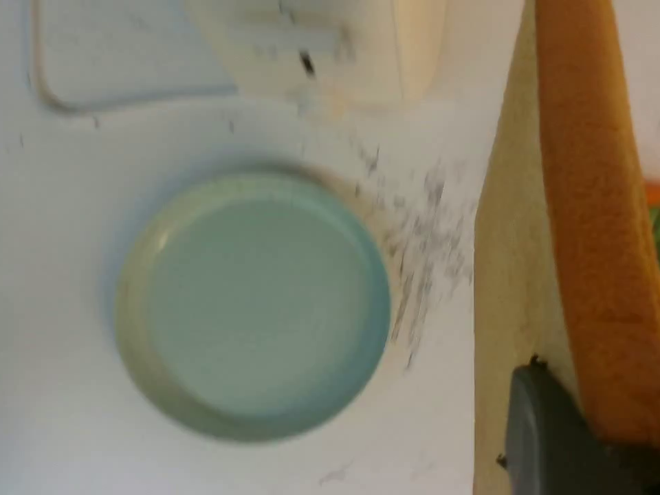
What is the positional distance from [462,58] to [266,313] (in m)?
0.227

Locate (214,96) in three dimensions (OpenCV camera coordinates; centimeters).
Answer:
(-8.6, -11.3, 47.2)

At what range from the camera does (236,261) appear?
0.434 m

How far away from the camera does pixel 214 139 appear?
0.466 metres

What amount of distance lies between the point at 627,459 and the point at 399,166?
0.366m

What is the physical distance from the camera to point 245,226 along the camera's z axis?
439 millimetres

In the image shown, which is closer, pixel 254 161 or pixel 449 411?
pixel 449 411

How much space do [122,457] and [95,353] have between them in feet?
0.247

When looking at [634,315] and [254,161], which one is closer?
[634,315]

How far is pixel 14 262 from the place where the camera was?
1.565 ft

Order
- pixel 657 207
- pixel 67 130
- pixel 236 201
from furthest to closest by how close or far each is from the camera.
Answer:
pixel 67 130, pixel 236 201, pixel 657 207

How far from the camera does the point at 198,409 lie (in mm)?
423

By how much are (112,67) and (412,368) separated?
0.327 metres

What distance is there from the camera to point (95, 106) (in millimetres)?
491

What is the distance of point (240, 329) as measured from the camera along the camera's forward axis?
426 millimetres

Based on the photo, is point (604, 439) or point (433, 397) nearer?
point (604, 439)

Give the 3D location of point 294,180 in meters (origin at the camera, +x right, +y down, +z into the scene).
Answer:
(-0.025, -0.048, 0.445)

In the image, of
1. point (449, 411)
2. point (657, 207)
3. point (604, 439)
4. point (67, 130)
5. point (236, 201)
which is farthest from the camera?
point (67, 130)

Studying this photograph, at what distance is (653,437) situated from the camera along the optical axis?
0.284 ft

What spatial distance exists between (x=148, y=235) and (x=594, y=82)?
1.261ft

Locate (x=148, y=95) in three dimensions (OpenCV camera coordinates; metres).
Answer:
(-0.139, -0.117, 0.484)

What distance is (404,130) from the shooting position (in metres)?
0.444

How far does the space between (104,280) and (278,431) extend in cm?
17.1
